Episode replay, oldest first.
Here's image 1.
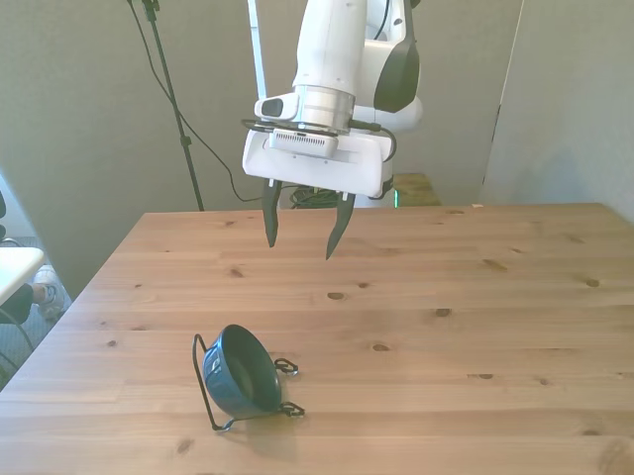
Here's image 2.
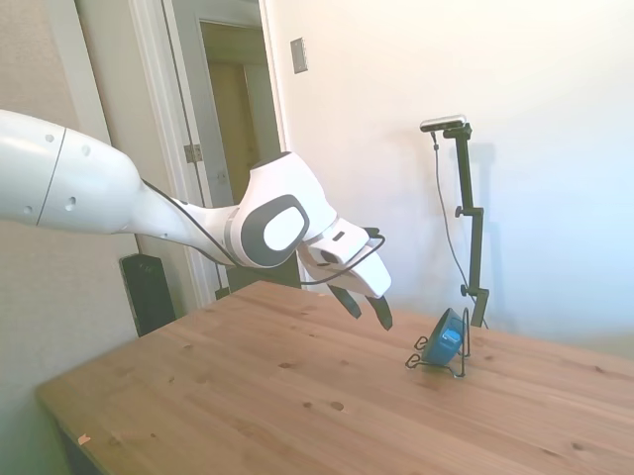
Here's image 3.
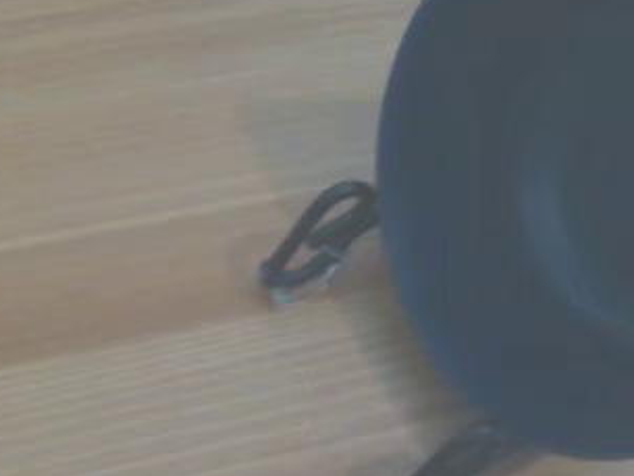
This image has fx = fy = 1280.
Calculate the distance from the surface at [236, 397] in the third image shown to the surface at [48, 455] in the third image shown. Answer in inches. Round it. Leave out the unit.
2
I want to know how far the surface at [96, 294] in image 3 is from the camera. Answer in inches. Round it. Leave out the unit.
14
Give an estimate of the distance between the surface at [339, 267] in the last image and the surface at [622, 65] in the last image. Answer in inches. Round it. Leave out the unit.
4
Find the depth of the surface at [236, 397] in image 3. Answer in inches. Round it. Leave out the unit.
13
